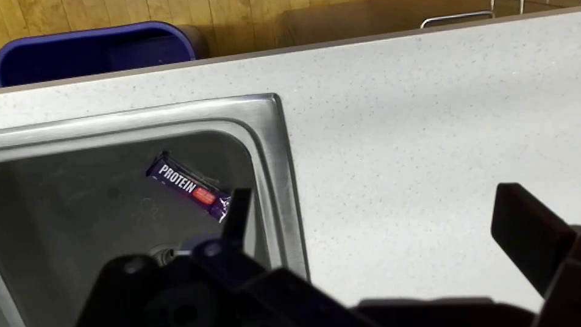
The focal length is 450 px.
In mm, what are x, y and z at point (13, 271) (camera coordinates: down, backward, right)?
(164, -681, -421)

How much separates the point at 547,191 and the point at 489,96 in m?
0.17

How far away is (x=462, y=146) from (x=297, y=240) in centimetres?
24.6

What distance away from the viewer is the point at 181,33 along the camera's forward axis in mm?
857

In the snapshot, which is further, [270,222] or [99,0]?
[99,0]

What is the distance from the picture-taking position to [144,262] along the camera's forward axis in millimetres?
111

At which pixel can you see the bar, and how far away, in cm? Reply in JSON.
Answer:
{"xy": [186, 185], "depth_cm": 69.0}

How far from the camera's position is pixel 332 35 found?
1.00 metres

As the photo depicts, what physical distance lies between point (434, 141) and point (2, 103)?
49.3cm

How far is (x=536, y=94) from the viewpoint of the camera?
1.795 feet

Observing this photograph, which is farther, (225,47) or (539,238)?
(225,47)

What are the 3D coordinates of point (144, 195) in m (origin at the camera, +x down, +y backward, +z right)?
(0.051, -0.706, -0.231)

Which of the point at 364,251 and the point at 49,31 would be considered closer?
the point at 364,251

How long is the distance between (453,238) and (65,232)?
23.64 inches

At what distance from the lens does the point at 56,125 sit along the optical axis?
472 mm

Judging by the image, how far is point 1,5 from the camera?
1.28 meters

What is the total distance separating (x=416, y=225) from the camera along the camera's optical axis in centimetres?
61.7

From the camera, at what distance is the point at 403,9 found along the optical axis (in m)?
1.13
